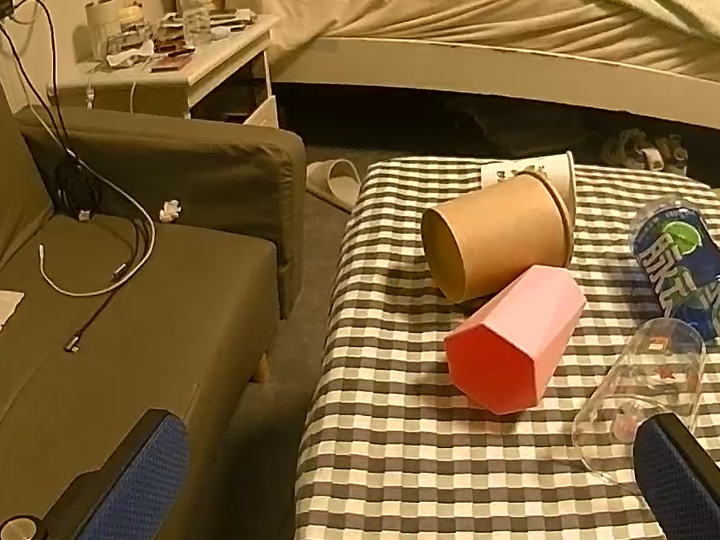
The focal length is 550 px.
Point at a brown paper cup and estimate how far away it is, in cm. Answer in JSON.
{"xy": [485, 236], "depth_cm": 36.8}
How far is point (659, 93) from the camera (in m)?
1.321
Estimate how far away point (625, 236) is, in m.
0.483
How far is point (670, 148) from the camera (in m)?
1.498
